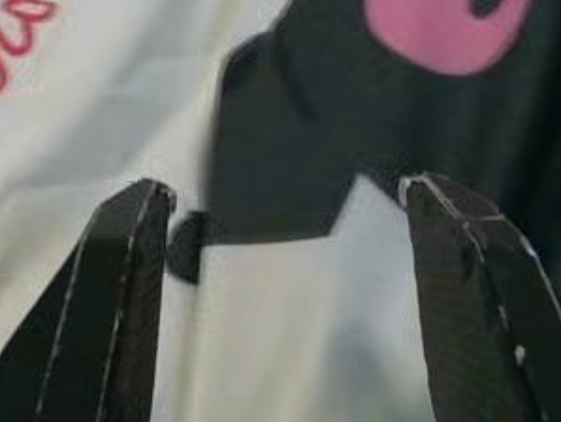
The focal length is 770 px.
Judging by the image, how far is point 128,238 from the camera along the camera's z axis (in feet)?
0.293

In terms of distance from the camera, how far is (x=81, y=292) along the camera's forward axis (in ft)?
0.269

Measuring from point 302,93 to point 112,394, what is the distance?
0.491 feet

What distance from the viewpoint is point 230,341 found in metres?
0.195

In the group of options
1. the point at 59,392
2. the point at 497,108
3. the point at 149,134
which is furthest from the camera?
the point at 149,134

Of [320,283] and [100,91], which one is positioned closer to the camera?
[320,283]

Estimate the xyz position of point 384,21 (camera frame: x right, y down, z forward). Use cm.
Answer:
(2.8, -5.1, 20.5)

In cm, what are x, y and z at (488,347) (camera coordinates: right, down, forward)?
(2.1, 1.4, 8.3)

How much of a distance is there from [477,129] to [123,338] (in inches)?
5.12

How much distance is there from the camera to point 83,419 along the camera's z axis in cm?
7.0

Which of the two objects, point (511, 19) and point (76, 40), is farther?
point (76, 40)

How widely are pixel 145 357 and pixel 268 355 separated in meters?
0.102

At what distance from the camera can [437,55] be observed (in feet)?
0.642

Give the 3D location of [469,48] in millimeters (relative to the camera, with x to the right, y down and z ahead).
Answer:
(48, -41, 194)

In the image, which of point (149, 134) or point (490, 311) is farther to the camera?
point (149, 134)

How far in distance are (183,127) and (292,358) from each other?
87mm

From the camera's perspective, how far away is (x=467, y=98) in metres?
0.190

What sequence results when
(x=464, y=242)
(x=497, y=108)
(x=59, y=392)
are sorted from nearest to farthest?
(x=59, y=392)
(x=464, y=242)
(x=497, y=108)

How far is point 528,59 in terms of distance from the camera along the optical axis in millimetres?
189

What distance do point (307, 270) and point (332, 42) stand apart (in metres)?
0.065

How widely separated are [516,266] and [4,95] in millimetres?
217

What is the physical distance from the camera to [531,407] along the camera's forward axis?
73mm

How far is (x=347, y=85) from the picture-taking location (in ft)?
0.672
